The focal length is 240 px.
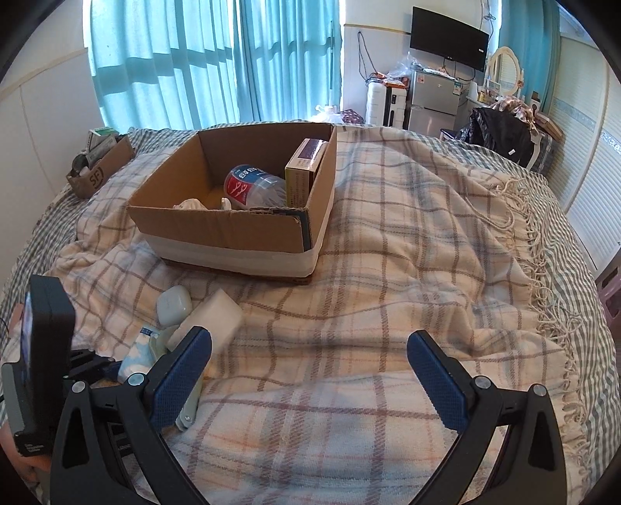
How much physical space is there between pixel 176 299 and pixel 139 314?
6.3 centimetres

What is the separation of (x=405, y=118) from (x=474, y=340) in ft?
6.371

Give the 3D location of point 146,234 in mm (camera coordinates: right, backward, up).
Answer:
(-202, -244, 33)

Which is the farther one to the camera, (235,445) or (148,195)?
(148,195)

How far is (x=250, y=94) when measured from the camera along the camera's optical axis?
1.788 metres

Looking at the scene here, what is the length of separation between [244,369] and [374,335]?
12.8 cm

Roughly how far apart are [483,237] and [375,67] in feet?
6.918

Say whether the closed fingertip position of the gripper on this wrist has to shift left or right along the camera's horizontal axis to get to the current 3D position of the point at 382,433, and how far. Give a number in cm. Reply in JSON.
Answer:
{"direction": "right", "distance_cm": 4.3}

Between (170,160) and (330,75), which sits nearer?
(170,160)

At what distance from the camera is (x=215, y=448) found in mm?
109

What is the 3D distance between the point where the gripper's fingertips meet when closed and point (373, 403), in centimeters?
7.1

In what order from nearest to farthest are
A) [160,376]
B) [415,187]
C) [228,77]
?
[160,376] → [415,187] → [228,77]

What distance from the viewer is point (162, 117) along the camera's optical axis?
0.968 metres

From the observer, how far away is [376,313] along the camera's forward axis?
21.8 centimetres

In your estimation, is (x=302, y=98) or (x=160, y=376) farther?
(x=302, y=98)

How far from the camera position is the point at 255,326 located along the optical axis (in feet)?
0.745

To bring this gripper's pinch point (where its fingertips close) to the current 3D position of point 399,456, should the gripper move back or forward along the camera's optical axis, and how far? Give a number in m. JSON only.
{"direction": "back", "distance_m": 0.034}

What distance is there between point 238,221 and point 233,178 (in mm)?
129

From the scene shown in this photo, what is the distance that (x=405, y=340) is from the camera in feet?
0.655

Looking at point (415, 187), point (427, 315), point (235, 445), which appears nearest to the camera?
point (235, 445)

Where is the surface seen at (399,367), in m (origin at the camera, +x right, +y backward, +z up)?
(0.082, -0.193, -0.098)

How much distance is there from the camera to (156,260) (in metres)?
0.300

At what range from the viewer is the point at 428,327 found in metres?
0.209

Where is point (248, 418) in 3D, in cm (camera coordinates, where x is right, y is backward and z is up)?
(-4.1, -13.1, -10.5)

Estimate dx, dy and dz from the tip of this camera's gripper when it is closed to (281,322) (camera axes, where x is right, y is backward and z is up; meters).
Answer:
(-0.029, -0.100, -0.024)

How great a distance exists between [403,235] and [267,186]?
186mm

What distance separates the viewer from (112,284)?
0.258 meters
